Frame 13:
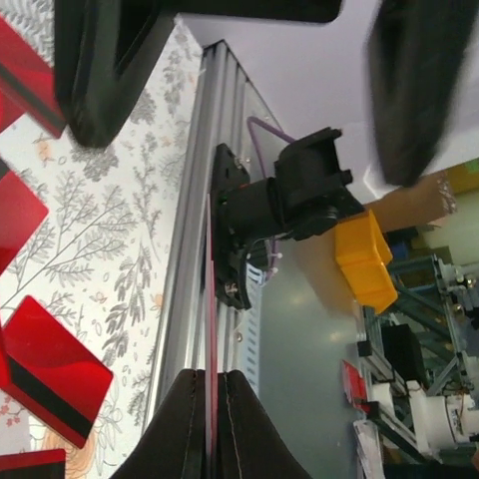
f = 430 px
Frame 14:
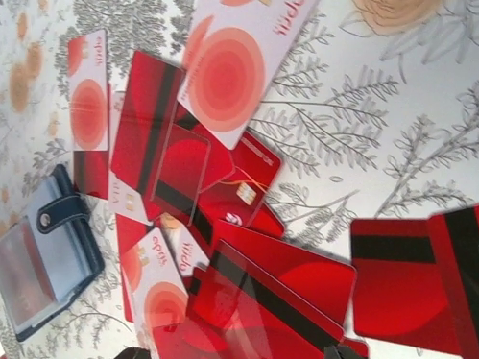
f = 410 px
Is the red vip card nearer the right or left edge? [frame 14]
right

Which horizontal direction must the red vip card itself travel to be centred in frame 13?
right

